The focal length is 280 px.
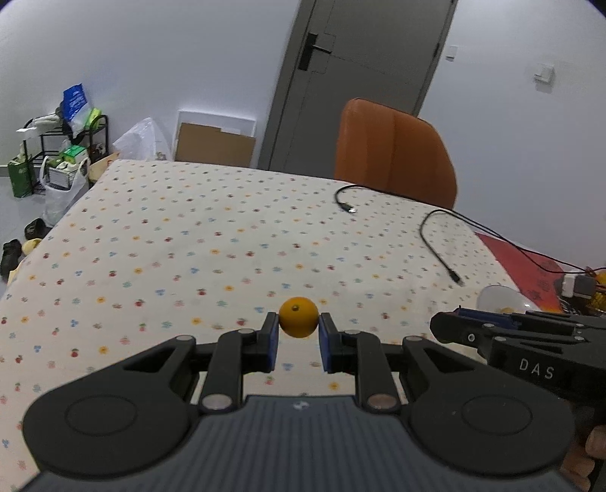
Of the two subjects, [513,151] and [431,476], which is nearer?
[431,476]

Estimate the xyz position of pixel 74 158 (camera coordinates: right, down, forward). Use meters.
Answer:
(-1.176, -0.493, 1.055)

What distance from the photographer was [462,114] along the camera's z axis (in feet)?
3.815

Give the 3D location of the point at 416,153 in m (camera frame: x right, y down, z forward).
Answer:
(0.320, -0.275, 0.694)

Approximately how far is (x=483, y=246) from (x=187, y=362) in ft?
1.903

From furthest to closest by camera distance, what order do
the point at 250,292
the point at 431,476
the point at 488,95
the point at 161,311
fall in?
the point at 488,95 → the point at 250,292 → the point at 161,311 → the point at 431,476

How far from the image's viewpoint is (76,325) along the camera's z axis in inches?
6.61

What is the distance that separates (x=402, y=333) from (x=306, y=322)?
148mm

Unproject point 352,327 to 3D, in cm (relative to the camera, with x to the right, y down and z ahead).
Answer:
(4.9, 6.9, 25.4)

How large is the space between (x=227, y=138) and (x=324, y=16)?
902mm

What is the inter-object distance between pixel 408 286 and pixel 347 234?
10.7cm

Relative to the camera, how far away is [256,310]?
24.0 cm

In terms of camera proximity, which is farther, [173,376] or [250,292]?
[250,292]

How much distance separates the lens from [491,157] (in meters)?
0.992

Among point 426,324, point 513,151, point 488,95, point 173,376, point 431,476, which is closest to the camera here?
point 431,476

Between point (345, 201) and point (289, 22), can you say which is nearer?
point (345, 201)

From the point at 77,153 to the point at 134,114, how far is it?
424 millimetres

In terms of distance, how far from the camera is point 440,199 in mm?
743

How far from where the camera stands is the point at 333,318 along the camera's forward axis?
25.6 cm

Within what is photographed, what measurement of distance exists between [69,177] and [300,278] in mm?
1475

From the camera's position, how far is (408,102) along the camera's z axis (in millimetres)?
1488

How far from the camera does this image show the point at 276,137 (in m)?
1.560

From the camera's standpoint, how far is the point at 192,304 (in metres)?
0.225
